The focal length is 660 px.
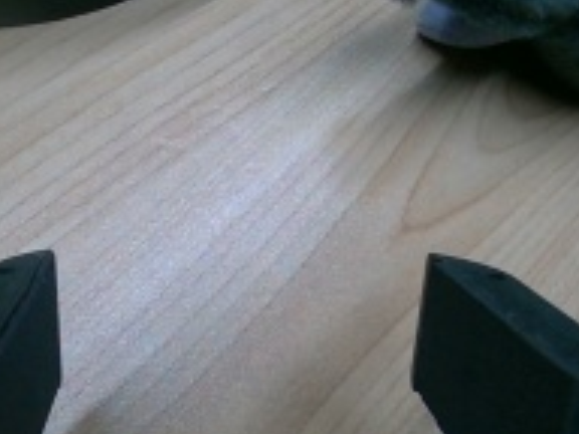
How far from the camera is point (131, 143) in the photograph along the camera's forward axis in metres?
0.146

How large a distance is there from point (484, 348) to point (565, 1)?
0.088 m

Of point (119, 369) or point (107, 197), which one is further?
point (107, 197)

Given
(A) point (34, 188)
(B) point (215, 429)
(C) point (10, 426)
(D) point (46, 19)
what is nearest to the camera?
(C) point (10, 426)

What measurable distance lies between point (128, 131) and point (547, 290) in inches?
3.72

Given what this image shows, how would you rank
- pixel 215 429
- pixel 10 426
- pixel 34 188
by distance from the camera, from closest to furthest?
pixel 10 426 → pixel 215 429 → pixel 34 188

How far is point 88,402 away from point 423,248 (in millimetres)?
74

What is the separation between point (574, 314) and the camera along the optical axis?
137 mm

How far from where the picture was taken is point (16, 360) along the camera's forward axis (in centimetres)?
7.2

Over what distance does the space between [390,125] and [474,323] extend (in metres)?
0.082

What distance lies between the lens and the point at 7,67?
15.5 cm

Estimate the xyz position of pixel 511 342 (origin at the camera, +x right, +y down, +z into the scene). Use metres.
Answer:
(0.025, 0.014, 0.079)

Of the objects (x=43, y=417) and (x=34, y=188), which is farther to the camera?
(x=34, y=188)

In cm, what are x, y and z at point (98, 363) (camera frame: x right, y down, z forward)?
(-3.5, 2.7, 11.6)

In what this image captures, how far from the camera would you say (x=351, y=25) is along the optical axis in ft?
0.587

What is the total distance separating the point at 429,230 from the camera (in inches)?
5.67

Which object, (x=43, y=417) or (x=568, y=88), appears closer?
(x=43, y=417)

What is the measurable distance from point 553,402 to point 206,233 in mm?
79

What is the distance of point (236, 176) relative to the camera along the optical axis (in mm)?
145

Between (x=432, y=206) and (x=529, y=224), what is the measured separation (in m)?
0.020

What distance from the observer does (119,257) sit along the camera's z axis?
129mm

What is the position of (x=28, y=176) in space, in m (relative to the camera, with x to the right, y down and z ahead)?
(-0.057, -0.009, 0.137)

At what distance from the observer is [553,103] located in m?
0.171
